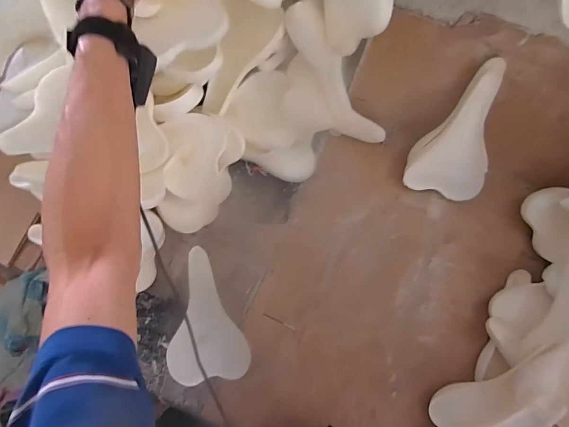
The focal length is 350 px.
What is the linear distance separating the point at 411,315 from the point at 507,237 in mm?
276

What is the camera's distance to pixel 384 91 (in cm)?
75.9

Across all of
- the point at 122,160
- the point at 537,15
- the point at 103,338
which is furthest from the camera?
the point at 537,15

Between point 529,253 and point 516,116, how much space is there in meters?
0.289

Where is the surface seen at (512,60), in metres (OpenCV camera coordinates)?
(0.420, -0.283, 0.624)

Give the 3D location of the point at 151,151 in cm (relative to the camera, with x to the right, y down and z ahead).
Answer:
(-22.1, -10.4, 59.6)

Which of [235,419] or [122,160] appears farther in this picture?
[235,419]

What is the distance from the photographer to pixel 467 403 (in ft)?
2.038

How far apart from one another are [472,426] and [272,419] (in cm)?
37.0

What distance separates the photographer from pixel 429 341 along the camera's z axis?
2.267ft

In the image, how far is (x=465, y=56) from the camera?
0.643m

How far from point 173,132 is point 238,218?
0.724 ft

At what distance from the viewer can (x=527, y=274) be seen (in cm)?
69.3

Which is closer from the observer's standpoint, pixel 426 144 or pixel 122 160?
pixel 122 160

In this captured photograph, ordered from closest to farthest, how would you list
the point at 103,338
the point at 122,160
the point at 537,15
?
1. the point at 103,338
2. the point at 122,160
3. the point at 537,15

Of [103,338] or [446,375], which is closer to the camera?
[103,338]

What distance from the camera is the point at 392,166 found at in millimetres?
788

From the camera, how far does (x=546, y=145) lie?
2.288 ft

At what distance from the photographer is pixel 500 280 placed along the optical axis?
708mm

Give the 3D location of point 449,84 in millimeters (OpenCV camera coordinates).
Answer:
(335, -262, 693)

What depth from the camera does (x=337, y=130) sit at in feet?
2.511

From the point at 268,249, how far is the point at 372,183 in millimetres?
275

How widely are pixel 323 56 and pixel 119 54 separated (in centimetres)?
42.0
